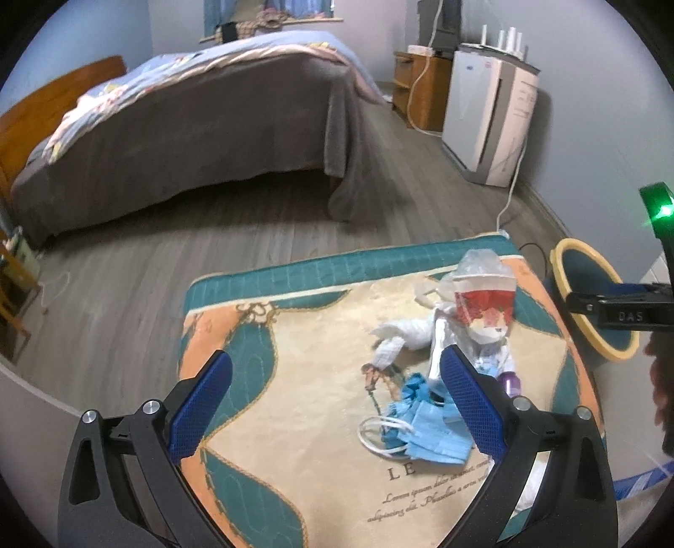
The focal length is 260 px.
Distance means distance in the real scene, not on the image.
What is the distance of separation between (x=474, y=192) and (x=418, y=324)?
89.3 cm

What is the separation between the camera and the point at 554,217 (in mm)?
734

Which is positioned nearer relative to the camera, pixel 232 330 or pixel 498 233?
pixel 232 330

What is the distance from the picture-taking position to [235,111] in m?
0.548

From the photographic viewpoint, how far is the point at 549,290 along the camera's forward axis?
330 mm

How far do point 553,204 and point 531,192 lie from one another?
0.140 meters

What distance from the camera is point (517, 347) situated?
0.260 meters

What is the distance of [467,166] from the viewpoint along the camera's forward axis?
0.946 meters

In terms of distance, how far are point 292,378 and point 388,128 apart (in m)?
1.512

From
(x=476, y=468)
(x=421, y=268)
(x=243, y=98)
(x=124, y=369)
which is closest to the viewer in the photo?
(x=476, y=468)

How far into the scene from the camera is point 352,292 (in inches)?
12.35

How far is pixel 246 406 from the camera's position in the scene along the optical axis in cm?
23.0

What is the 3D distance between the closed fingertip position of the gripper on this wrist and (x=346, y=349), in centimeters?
15.1

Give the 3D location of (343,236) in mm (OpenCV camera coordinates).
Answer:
(18, -119, 725)

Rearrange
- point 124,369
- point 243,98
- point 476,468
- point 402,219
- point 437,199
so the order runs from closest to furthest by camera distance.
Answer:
point 476,468 → point 124,369 → point 243,98 → point 402,219 → point 437,199

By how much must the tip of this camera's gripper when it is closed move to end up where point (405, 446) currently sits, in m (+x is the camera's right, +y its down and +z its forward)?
(0.057, 0.105, 0.048)

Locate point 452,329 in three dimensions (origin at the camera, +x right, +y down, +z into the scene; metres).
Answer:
(0.126, 0.055, 0.261)

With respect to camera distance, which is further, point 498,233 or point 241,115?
point 241,115

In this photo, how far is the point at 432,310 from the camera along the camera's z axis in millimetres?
302

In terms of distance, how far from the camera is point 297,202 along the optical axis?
832mm

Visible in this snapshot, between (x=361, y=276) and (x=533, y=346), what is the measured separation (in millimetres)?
249

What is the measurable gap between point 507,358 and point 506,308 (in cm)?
6.0

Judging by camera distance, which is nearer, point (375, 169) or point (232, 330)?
point (232, 330)

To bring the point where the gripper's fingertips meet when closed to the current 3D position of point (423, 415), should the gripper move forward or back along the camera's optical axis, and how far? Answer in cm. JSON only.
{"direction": "forward", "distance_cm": 6.1}

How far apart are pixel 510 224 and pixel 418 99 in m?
0.963

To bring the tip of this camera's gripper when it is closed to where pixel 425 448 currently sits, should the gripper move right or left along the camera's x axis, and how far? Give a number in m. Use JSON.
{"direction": "right", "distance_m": 0.075}

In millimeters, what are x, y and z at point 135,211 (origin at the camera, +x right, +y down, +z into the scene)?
(-871, -289, 842)
